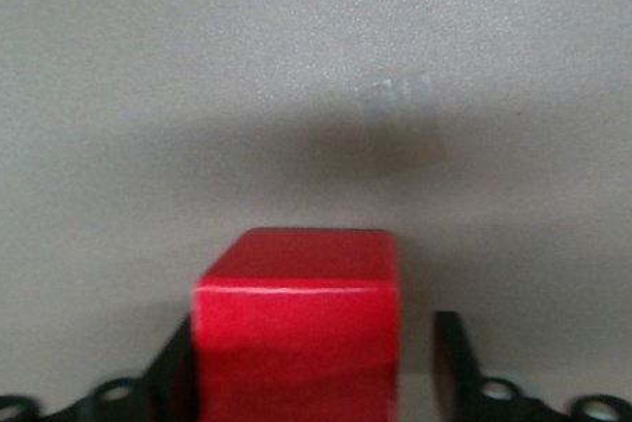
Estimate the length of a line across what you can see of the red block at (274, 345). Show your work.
True size: about 4.9 cm
Endpoints: (196, 345), (398, 345)
Size in pixels = 398 - 196 = 202 px
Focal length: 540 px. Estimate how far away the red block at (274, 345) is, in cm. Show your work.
Depth = focal length * true size / size in pixels = 540 * 4.9 / 202 = 13.1 cm
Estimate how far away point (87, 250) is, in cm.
17.7
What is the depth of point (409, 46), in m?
0.168
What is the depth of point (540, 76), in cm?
16.8
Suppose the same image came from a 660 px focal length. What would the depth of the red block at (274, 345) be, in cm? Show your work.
Depth = focal length * true size / size in pixels = 660 * 4.9 / 202 = 16.0 cm
